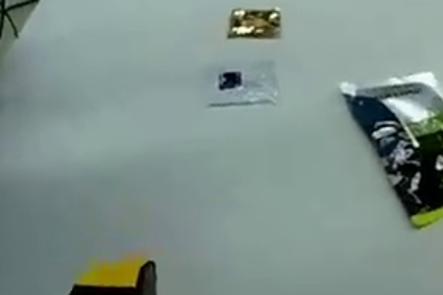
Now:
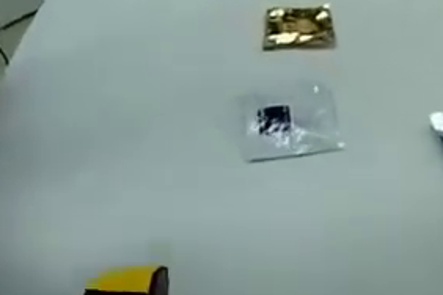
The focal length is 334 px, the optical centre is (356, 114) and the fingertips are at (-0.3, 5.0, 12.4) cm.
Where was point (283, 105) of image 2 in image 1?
[237, 71]
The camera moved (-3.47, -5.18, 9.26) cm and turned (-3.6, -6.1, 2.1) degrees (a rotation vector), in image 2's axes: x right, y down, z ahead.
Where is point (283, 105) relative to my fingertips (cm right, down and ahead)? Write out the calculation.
Same point in image 1: (237, 71)
Lens distortion: small
Corrected for the turn = (237, 71) rotated by (3.6, 6.1, -2.1) degrees = (273, 55)
Parallax in y = 55 − 105 = -50 px
Pixels from centre = 55 − 114 = -59 px
Depth = (focal length × move down − pixels from centre × move ahead) ÷ parallax = (334 × (-5.18) − (-59) × 9.26) ÷ (-50) = (-1730.12 − (-546.34)) ÷ (-50) = -1183.78 ÷ (-50) = 23.7 cm
Right of the camera = (x − centre x) × depth ÷ focal length = (283 − 356) × 23.7 ÷ 334 = -5.2 cm
Down from the camera = (y − centre y) × depth ÷ focal length = (105 − 114) × 23.7 ÷ 334 = -0.6 cm
Offset = (right, down, depth) − fingertips = (-5.2, -0.6, 23.7) − (-0.3, 5.0, 12.4) = (-4.9, -5.6, 11.3) cm
If I closed now, would that point be between the fingertips? no
